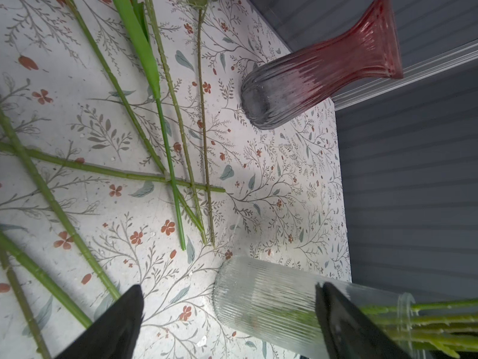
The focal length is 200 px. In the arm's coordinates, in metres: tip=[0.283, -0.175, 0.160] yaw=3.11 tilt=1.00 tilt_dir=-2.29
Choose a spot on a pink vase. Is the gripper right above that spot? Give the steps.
Pink vase: at (316, 71)
Spot straight below the gripper: (123, 264)
Offset right in the picture ≈ 0.182 m
Offset up in the picture ≈ 0.230 m
Picture right, in the arm's axes = (cos(yaw), sin(yaw)) = (cos(3.11), sin(3.11)) = (-1.000, 0.032)
Picture up, in the arm's axes = (-sin(yaw), cos(yaw)) = (-0.032, -1.000)
Move = offset right × picture right + offset up × picture up = 0.182 × (-1.000, 0.032) + 0.230 × (-0.032, -1.000) = (-0.189, -0.224) m
New position = tip + move = (0.283, -0.175) + (-0.189, -0.224) = (0.094, -0.399) m
Length of the move = √((-0.189)² + (-0.224)²) = 0.293 m
Lined up (within 0.02 m)? 0.293 ≥ 0.02, so no
